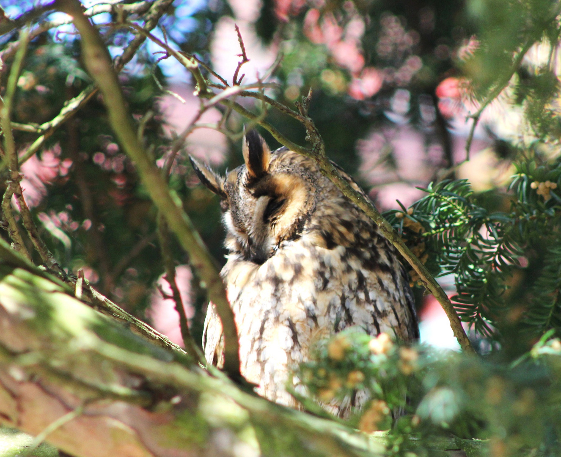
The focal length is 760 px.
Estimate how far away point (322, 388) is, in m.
0.551
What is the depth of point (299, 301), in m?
0.811
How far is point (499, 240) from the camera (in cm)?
78.4
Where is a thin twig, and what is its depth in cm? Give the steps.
Position in the image: (175, 290)
Endpoints: (158, 214), (197, 362)
Apparent size = sqrt((197 - 158)^2 + (362 - 214)^2) = 153 px
True size: about 11.0 cm
Depth = focal length * true size / apparent size = 760 * 11.0 / 153 = 54.6 cm
